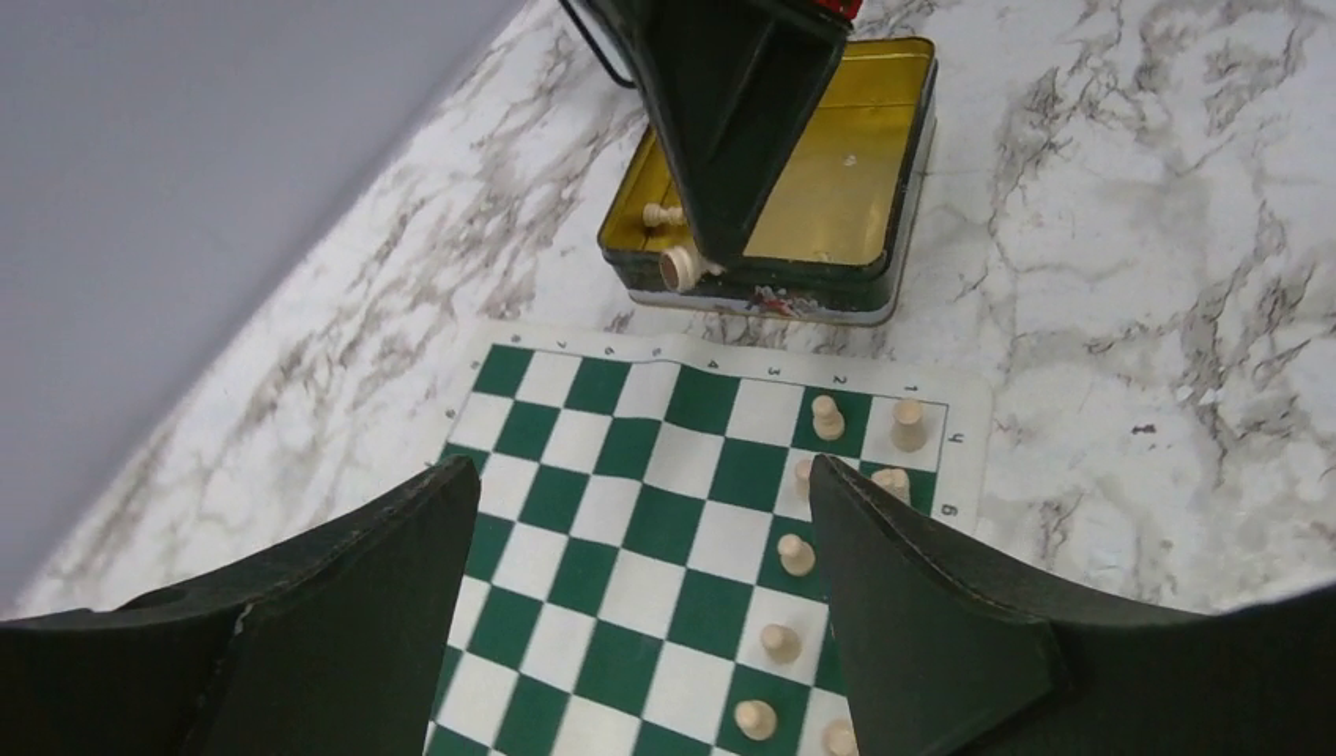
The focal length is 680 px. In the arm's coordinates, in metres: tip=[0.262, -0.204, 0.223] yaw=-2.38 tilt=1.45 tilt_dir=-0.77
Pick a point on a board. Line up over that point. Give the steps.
Board: pixel (637, 437)
Spot straight below the gripper: (813, 653)
Error right in the picture ≈ -0.084 m
Error up in the picture ≈ 0.121 m
Picture right, in the arm's axes = (cos(yaw), sin(yaw)) = (cos(-2.38), sin(-2.38)) = (-0.724, -0.690)
Picture up, in the arm's axes = (-sin(yaw), cos(yaw)) = (0.690, -0.724)
Move = error right * picture right + error up * picture up = -0.084 * (-0.724, -0.690) + 0.121 * (0.690, -0.724) = (0.144, -0.030) m
Goal = tip + move = (0.262, -0.204) + (0.144, -0.030) = (0.406, -0.234) m
Length of the move = sqrt(0.144^2 + (-0.030)^2) = 0.147 m
Lined up before the move (within 0.02 m)? 0.147 >= 0.02, so no
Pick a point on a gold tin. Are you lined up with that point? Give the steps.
Gold tin: pixel (818, 271)
Spot straight below the gripper: (813, 653)
Error right in the picture ≈ 0.034 m
Error up in the picture ≈ 0.172 m
Picture right, in the arm's axes = (cos(yaw), sin(yaw)) = (cos(-2.38), sin(-2.38)) = (-0.724, -0.690)
Picture up, in the arm's axes = (-sin(yaw), cos(yaw)) = (0.690, -0.724)
Move = error right * picture right + error up * picture up = 0.034 * (-0.724, -0.690) + 0.172 * (0.690, -0.724) = (0.094, -0.148) m
Goal = tip + move = (0.262, -0.204) + (0.094, -0.148) = (0.356, -0.352) m
Length of the move = sqrt(0.094^2 + (-0.148)^2) = 0.175 m
Lined up (within 0.02 m)? 0.175 >= 0.02, so no
